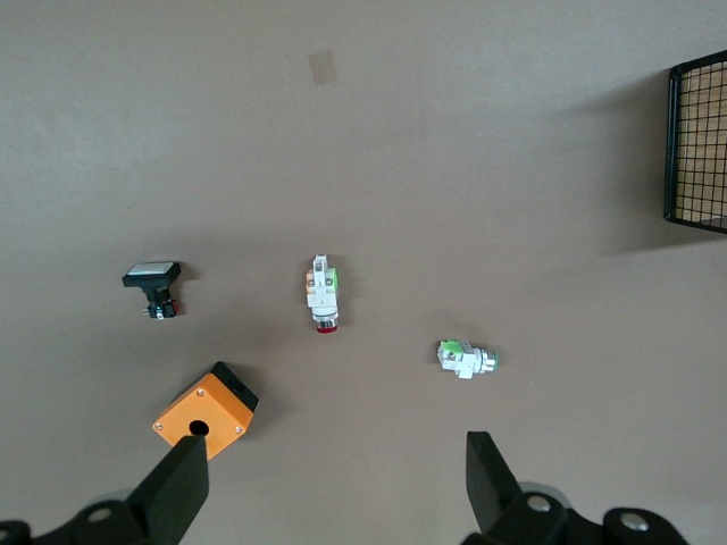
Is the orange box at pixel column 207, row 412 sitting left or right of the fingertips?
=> In the photo, the orange box at pixel column 207, row 412 is found to the left of the gripper.
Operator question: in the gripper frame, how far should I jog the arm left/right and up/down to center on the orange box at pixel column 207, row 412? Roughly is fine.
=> To line the gripper up with the orange box at pixel column 207, row 412 in its own frame, it should move 16 cm left and 11 cm down.
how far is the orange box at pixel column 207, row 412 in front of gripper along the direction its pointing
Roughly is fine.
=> The along-axis distance from the fingertips to the orange box at pixel column 207, row 412 works out to 29 cm.
